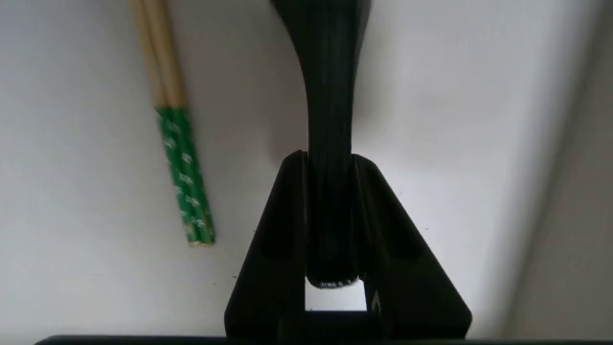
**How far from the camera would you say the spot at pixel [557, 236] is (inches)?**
About 7 in.

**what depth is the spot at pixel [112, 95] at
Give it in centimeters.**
15 cm from the camera.

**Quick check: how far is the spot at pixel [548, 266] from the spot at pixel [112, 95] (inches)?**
The distance is about 10 in.

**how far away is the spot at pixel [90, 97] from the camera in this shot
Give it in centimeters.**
I'd estimate 15 cm.

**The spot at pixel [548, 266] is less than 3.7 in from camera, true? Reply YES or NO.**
NO

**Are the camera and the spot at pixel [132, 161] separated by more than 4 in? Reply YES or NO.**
YES

